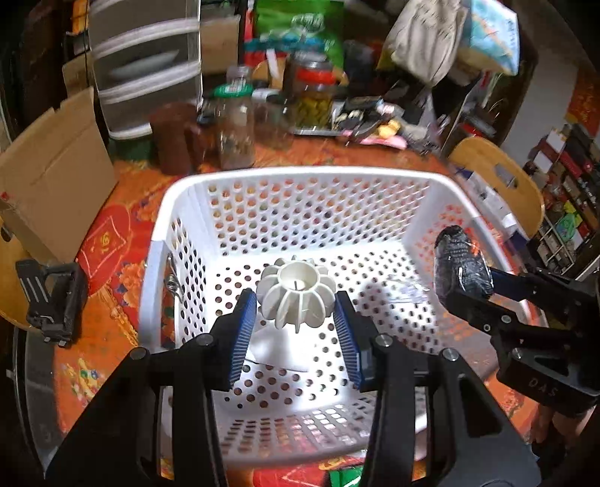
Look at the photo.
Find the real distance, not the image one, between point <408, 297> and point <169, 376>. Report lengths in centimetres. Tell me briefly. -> The actual distance between point <408, 297> and point <169, 376> is close to 27.6 centimetres.
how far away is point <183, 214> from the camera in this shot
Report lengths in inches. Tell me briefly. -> Relative to the camera, point <183, 214> sits at a depth of 7.2 inches.
